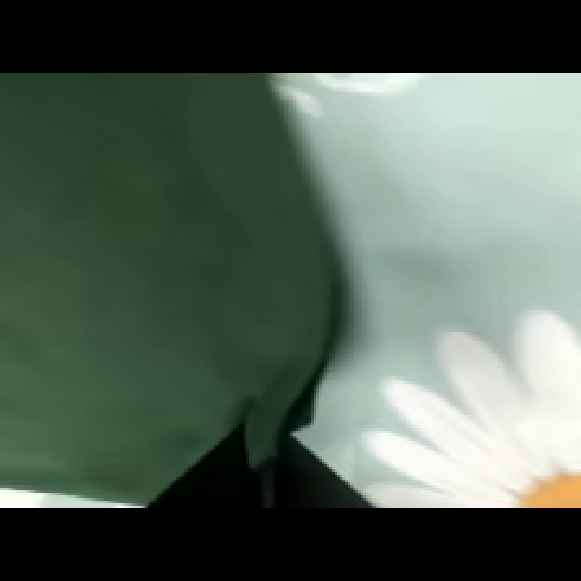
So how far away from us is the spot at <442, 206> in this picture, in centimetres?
12.7 cm
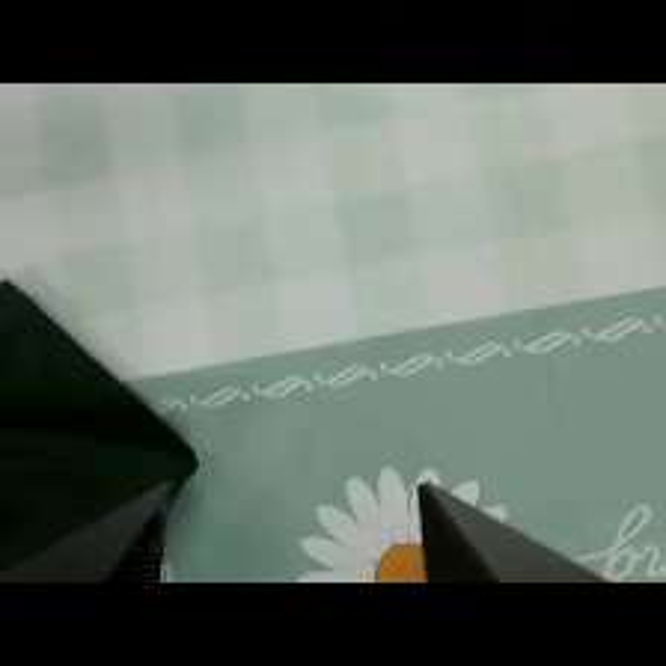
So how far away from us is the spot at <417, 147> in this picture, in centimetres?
38.0 cm
